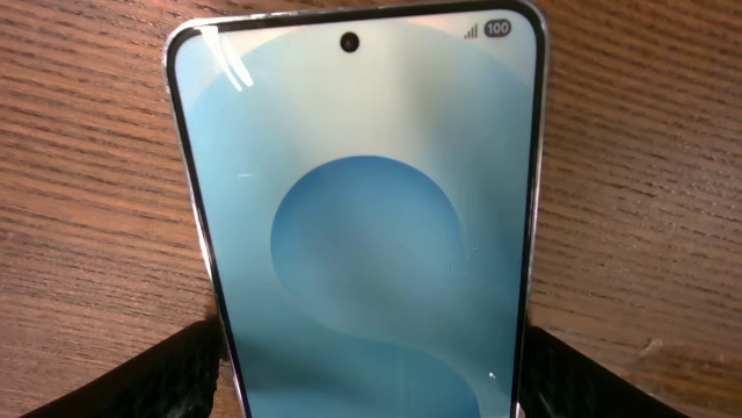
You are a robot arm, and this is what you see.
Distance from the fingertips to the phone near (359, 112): 57 mm.
